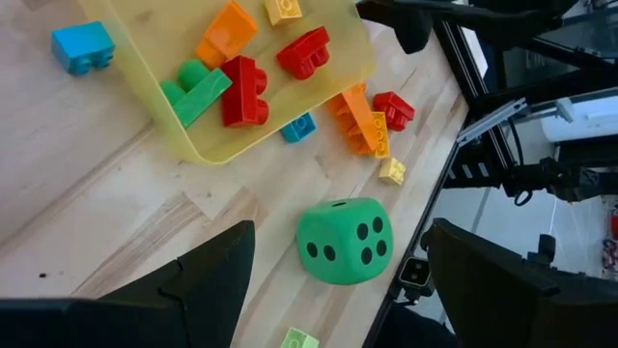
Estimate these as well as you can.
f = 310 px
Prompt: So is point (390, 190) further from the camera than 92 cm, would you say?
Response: Nope.

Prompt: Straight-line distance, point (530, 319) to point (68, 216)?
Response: My estimate is 27.9 cm.

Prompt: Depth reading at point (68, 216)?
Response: Point (68, 216) sits about 22.9 cm away.

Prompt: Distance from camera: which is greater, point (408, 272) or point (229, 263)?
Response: Farther: point (408, 272)

